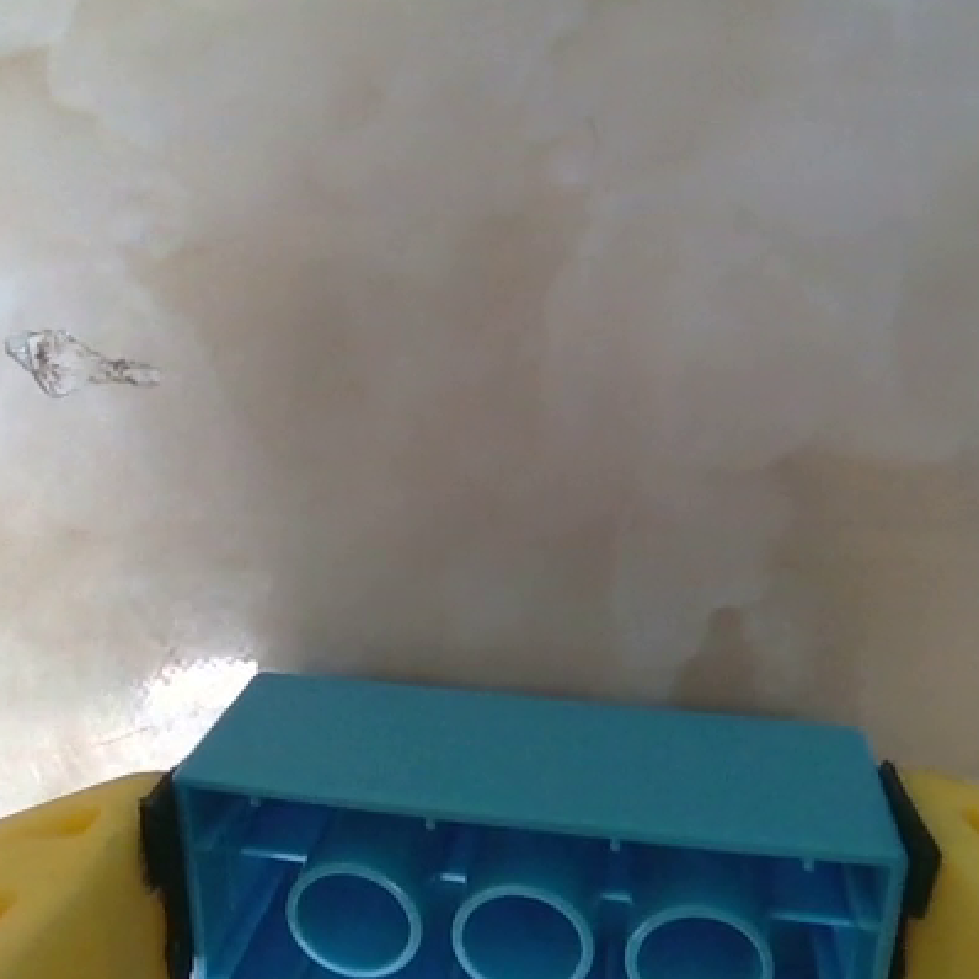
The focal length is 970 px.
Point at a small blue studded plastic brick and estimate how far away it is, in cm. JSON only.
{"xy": [421, 862], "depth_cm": 8.6}
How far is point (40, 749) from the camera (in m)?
0.117
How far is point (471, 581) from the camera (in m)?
0.102
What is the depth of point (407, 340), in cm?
9.6
